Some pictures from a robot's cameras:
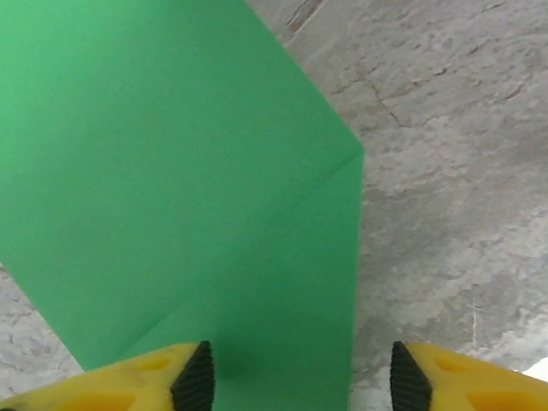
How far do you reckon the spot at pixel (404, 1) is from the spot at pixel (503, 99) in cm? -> 4 cm
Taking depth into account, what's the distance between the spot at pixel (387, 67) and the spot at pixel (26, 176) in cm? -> 10 cm
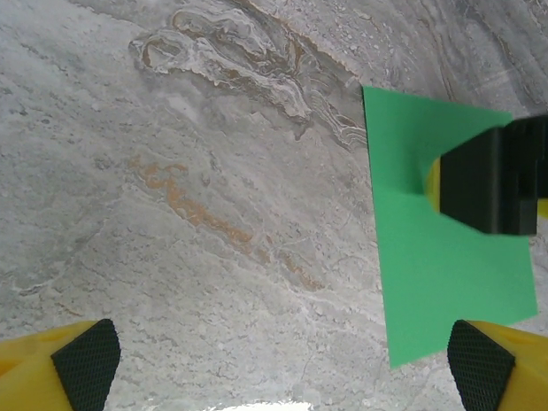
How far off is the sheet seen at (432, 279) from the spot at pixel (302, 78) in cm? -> 17 cm
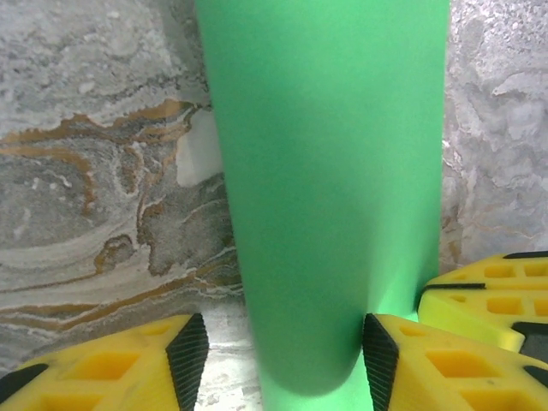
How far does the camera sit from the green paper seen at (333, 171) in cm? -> 9 cm
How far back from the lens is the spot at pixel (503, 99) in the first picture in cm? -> 12 cm
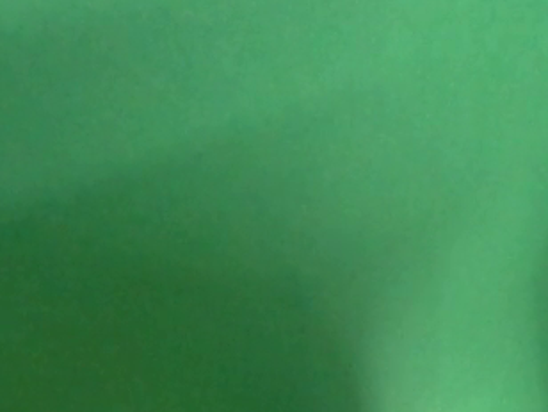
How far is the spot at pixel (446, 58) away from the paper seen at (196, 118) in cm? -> 4 cm
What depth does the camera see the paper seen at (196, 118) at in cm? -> 8 cm
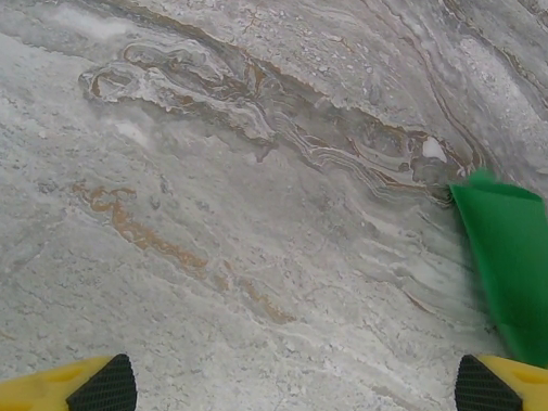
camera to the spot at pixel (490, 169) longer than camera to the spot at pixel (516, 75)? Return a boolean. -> false
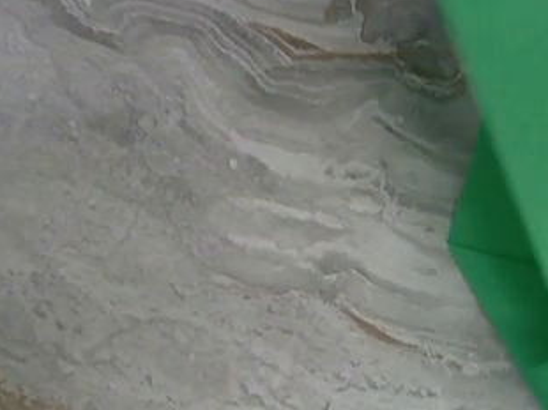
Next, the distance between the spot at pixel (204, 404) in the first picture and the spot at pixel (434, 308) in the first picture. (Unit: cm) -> 7 cm
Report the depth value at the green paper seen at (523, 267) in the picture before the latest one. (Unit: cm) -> 28 cm
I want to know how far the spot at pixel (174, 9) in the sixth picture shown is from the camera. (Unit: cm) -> 18 cm
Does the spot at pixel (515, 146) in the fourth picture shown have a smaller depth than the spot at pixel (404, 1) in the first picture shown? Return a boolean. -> true
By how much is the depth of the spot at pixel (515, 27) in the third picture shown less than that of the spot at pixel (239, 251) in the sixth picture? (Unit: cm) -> 6 cm
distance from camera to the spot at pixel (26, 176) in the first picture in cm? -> 11 cm
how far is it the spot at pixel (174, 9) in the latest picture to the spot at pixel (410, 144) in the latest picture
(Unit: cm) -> 8 cm
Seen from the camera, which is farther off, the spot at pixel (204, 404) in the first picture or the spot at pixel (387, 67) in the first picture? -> the spot at pixel (387, 67) in the first picture
